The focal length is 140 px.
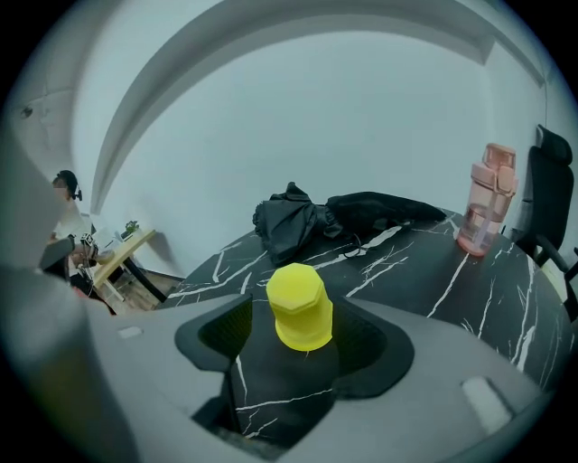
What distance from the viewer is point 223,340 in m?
0.055

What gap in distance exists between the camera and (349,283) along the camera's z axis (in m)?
0.175

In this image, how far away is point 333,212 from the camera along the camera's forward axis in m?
0.250

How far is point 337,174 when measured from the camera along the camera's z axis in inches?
18.11

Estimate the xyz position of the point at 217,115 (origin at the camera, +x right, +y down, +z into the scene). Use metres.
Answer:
(-0.284, -0.440, 0.398)

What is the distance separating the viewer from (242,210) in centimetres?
61.9

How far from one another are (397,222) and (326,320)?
0.790 ft

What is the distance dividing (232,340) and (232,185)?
1.961ft

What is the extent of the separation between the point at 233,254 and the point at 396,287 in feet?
1.017

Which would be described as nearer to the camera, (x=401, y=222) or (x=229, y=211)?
(x=401, y=222)

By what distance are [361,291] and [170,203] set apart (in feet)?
3.374

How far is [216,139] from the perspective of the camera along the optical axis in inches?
17.87

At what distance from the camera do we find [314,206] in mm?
264

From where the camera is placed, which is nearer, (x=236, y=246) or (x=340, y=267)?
(x=340, y=267)

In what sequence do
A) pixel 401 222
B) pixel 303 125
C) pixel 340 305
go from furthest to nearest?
pixel 303 125 > pixel 401 222 > pixel 340 305

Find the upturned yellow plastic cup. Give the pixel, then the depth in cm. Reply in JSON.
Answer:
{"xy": [300, 308], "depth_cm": 10.2}

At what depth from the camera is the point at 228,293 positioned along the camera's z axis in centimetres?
20.2

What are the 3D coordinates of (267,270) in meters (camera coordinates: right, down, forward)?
(-0.040, 0.074, 0.231)
